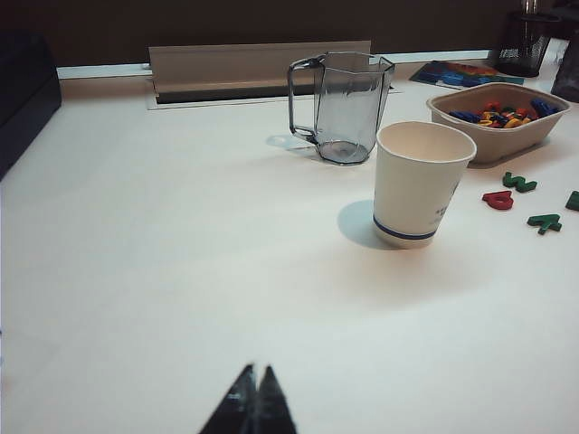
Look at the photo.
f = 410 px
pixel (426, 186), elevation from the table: 6.4cm.
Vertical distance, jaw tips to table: 12.7cm.
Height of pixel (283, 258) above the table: 0.0cm.
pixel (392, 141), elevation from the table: 7.2cm.
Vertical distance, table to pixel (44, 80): 4.8cm.
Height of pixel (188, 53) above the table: 4.5cm.
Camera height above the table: 21.3cm.
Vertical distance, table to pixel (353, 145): 2.4cm.
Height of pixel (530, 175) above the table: 0.0cm.
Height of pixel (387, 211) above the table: 3.2cm.
